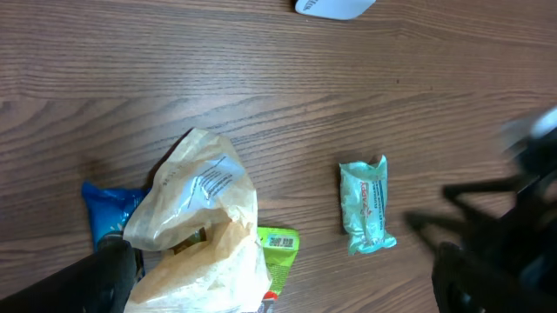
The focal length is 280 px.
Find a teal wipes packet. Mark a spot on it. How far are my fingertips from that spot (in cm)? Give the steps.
Where the fingertips would meet: at (276, 257), depth: about 9.5 cm
Teal wipes packet: at (362, 175), depth: about 35.2 cm
Ahead = object depth - fingertip depth = 35.2 - 9.5 = 25.7 cm
Right of the fingertips: about 10.4 cm
Down from the fingertips: about -1.2 cm
Straight-line distance = sqrt(ahead^2 + right^2 + down^2) = sqrt(25.7^2 + 10.4^2 + (-1.2)^2) = 27.8 cm
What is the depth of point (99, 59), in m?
0.262
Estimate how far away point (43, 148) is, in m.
0.251
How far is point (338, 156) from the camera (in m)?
0.369
